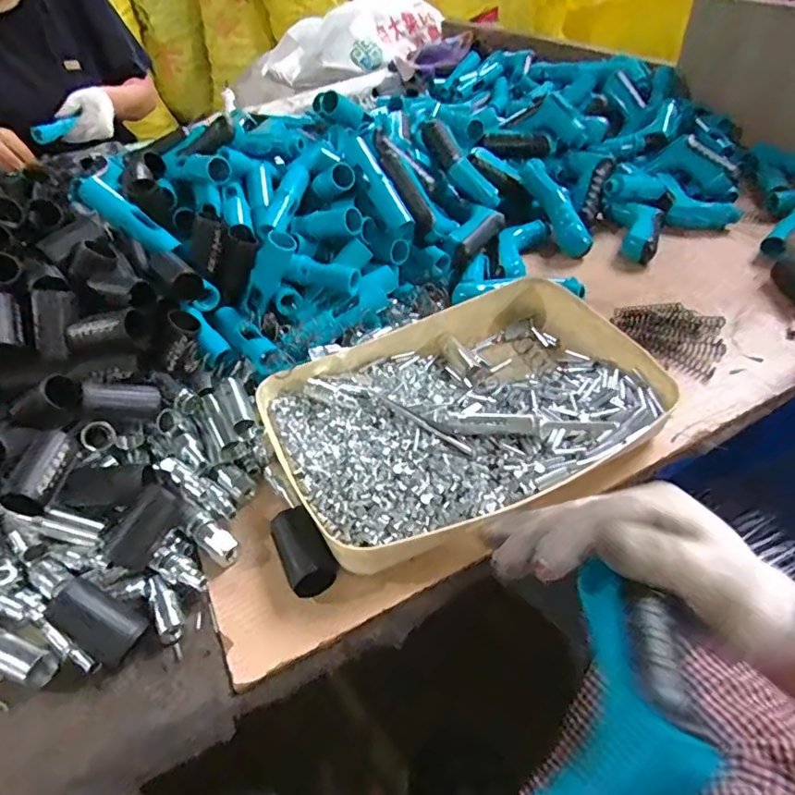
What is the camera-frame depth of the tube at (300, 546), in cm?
40.9
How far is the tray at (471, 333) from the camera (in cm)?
49.2
